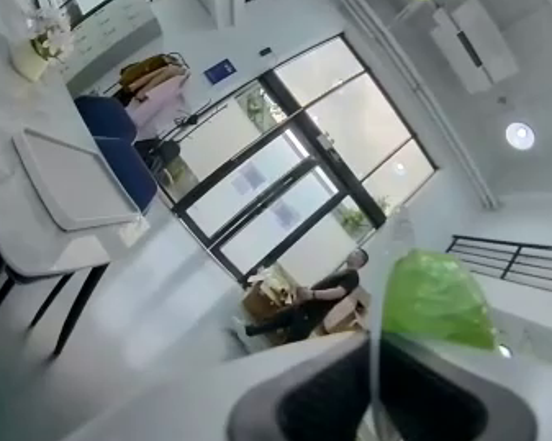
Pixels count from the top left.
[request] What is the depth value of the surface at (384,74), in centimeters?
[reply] 427 centimeters
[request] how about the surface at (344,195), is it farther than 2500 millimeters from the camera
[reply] yes
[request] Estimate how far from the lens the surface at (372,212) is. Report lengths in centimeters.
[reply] 460 centimeters
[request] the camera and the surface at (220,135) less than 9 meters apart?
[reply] yes
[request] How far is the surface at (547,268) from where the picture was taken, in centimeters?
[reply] 212 centimeters
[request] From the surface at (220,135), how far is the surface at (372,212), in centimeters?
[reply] 315 centimeters
